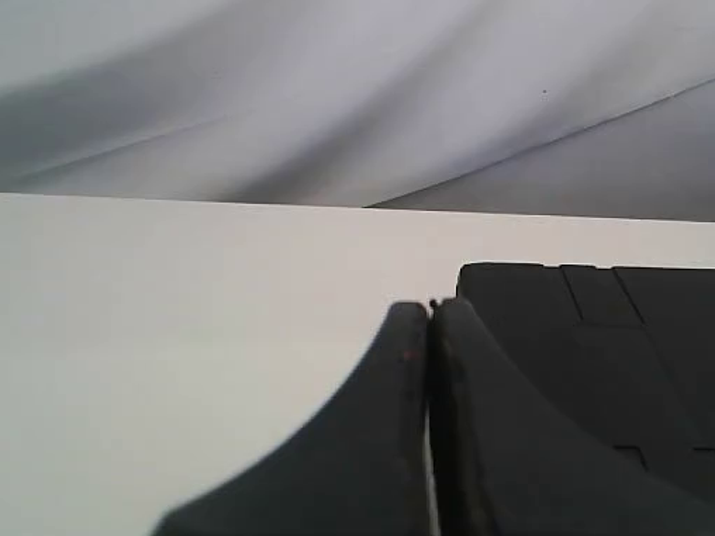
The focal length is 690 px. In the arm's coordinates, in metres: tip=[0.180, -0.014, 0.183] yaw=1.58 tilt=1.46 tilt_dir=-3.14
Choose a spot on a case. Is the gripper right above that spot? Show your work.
Case: pixel (652, 380)
Going straight down, the gripper lands: below the picture
Gap right in the picture ≈ 0.128 m
Gap up in the picture ≈ 0.189 m
Picture right, in the arm's axes = (cos(yaw), sin(yaw)) = (cos(1.58), sin(1.58)) = (-0.009, 1.000)
Picture up, in the arm's axes = (-sin(yaw), cos(yaw)) = (-1.000, -0.009)
Move = gap right * picture right + gap up * picture up = 0.128 * (-0.009, 1.000) + 0.189 * (-1.000, -0.009) = (-0.190, 0.126) m
New position = tip + move = (0.180, -0.014) + (-0.190, 0.126) = (-0.010, 0.112) m
Length of the move = sqrt((-0.190)^2 + 0.126^2) = 0.228 m
Lined up (within 0.02 m)? 0.228 >= 0.02, so no
